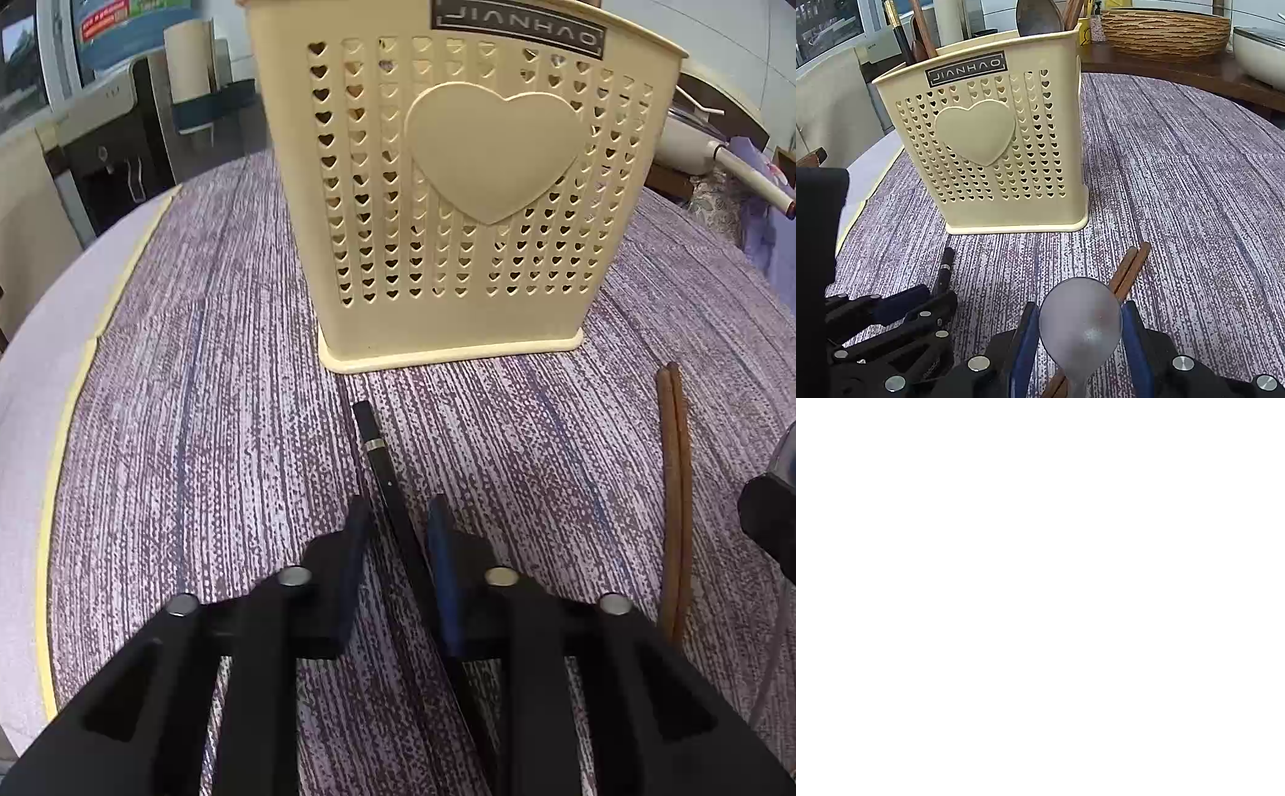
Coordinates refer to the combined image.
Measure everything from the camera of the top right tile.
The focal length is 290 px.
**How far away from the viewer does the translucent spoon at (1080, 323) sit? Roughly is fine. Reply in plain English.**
I'd estimate 108 mm.

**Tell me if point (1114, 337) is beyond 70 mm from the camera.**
yep

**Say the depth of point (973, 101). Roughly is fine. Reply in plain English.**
It's roughly 167 mm from the lens.

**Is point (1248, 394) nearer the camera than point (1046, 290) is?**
yep

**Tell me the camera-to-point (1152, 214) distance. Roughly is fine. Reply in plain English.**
Maybe 227 mm.

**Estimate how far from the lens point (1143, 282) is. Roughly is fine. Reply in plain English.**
Estimated at 180 mm.

